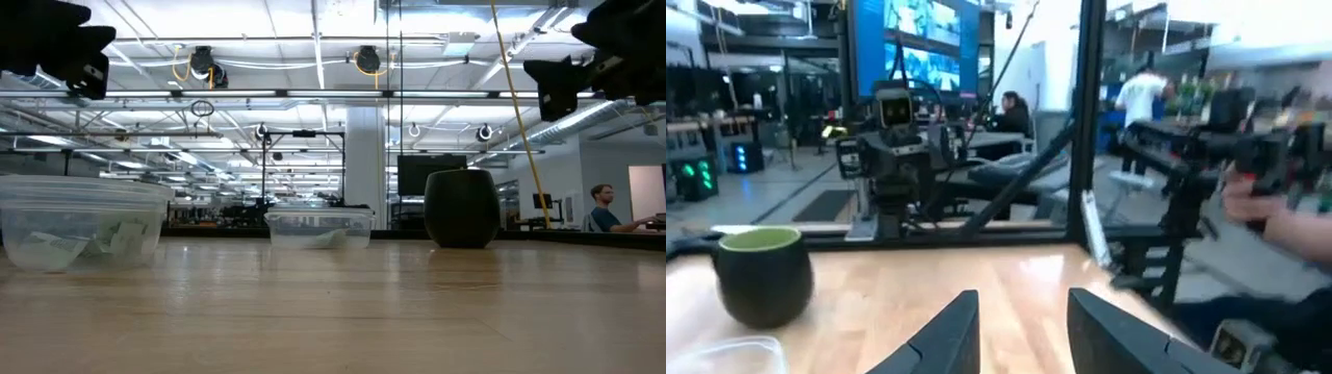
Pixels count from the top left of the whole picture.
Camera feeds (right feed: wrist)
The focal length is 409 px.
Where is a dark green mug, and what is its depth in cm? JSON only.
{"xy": [763, 276], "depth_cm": 45.1}
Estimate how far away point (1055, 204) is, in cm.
103.1
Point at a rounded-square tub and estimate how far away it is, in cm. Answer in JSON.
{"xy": [716, 369], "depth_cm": 40.8}
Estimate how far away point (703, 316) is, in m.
0.506
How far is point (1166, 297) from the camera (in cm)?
85.8
